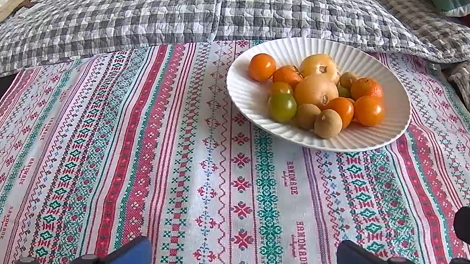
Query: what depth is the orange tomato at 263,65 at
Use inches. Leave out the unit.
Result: 12.3
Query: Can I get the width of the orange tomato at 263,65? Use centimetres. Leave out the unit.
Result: 3.0
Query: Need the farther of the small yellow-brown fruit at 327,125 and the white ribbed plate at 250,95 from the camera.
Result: white ribbed plate
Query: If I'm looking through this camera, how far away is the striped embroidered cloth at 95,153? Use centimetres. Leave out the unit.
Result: 29.5
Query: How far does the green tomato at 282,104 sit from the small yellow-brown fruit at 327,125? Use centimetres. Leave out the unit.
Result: 4.8
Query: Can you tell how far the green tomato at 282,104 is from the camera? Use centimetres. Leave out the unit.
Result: 27.2
